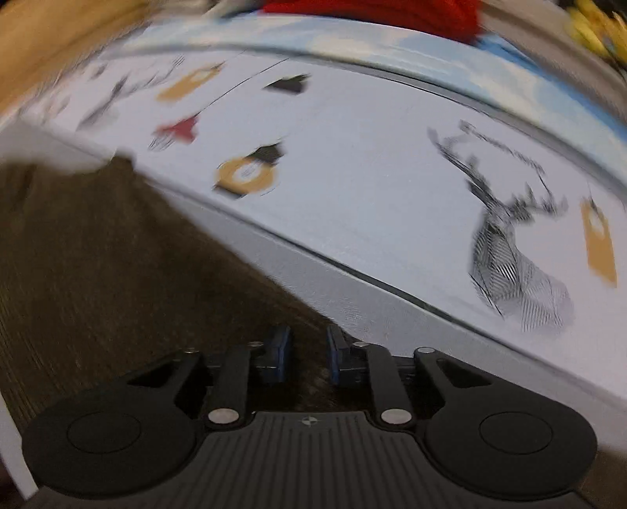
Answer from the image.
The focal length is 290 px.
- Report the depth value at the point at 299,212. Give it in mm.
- about 234 millimetres
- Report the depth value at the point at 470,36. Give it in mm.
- about 439 millimetres
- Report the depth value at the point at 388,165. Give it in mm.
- about 262 millimetres
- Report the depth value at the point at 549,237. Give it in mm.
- about 219 millimetres
